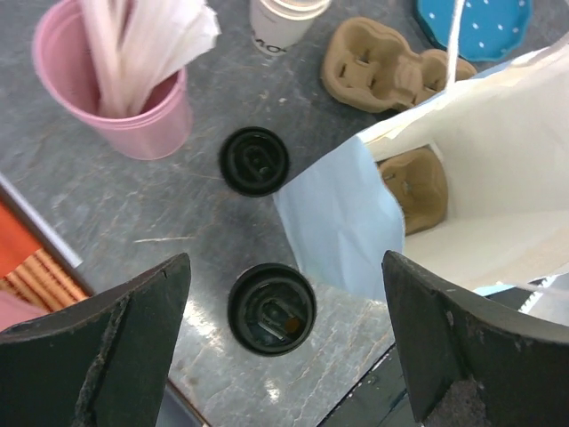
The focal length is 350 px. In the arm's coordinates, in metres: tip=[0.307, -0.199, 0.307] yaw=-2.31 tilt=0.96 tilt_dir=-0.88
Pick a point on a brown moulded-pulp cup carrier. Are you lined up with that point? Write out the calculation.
Brown moulded-pulp cup carrier: at (418, 187)
Going straight down, the gripper lands at: (241, 244)
Error right in the picture ≈ 0.236 m
Error up in the picture ≈ 0.076 m
Picture right, in the arm's axes = (cos(yaw), sin(yaw)) = (cos(-2.31), sin(-2.31)) = (-0.674, -0.739)
Picture up, in the arm's axes = (-sin(yaw), cos(yaw)) = (0.739, -0.674)
Move = error right × picture right + error up × picture up = 0.236 × (-0.674, -0.739) + 0.076 × (0.739, -0.674) = (-0.103, -0.226) m
Goal = tip + move = (0.307, -0.199) + (-0.103, -0.226) = (0.204, -0.425) m
Length of the move = √((-0.103)² + (-0.226)²) = 0.248 m
Lined up (within 0.02 m)? 0.248 ≥ 0.02, so no
